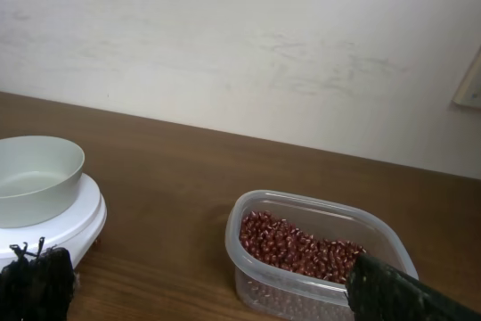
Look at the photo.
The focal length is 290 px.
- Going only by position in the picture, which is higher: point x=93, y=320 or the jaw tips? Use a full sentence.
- In the picture, the jaw tips appear higher than point x=93, y=320.
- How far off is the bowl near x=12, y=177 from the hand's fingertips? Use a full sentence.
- Right now, the bowl near x=12, y=177 is 33 centimeters from the gripper tips.
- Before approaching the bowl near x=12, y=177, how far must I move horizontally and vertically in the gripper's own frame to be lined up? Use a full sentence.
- In the gripper's own frame, pointing the fingers straight at the bowl near x=12, y=177 calls for a shift of 23 centimeters left and 8 centimeters down.
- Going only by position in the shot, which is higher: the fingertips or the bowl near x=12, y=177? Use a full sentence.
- The bowl near x=12, y=177 is higher in the shot.
